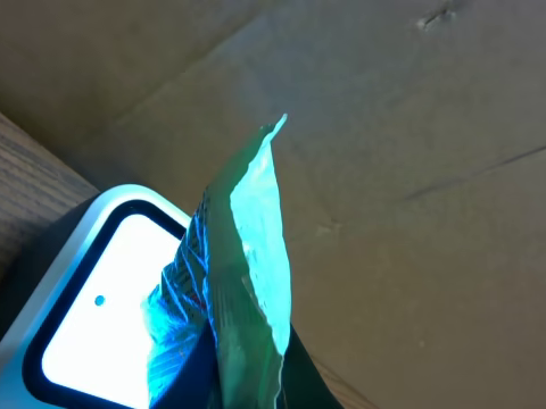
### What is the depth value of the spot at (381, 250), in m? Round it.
0.27

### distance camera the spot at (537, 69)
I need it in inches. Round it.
7

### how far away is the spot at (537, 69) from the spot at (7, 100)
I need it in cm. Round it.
28

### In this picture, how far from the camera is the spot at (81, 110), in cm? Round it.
21

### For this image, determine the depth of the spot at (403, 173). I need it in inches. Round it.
9

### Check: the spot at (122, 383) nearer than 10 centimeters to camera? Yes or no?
No.

